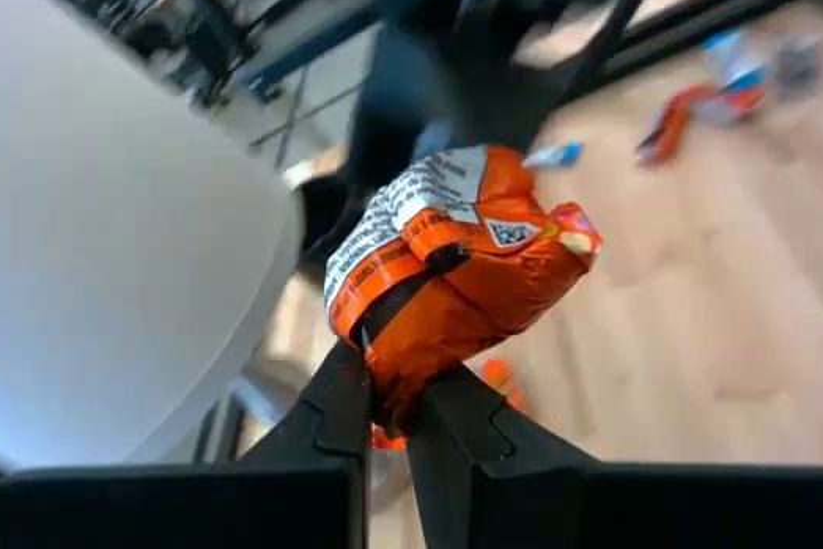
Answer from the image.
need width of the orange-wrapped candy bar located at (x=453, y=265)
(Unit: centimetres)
The width of the orange-wrapped candy bar located at (x=453, y=265) is 4.6 centimetres.
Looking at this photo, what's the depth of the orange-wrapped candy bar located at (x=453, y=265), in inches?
Looking through the camera, the orange-wrapped candy bar located at (x=453, y=265) is about 3.6 inches away.
